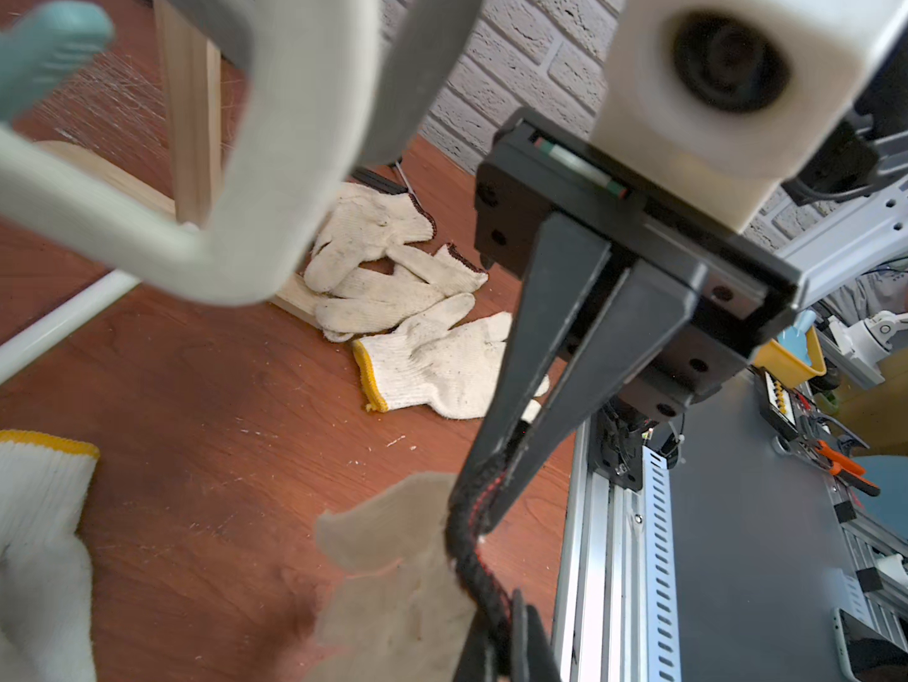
If the off-white glove at (381,299) and the white rod at (6,360) swapped places, would the off-white glove at (381,299) end up farther from the camera than it is now?
=> no
Suppose a fan blew on the white rod at (6,360) from the side that faces the centre of the picture. Which way would it get pushed, left or right?
=> left
Once the image is turned upside down by a half-turn rotation, is the white rod at (6,360) on the right or left of the off-white glove at (381,299)?
=> right
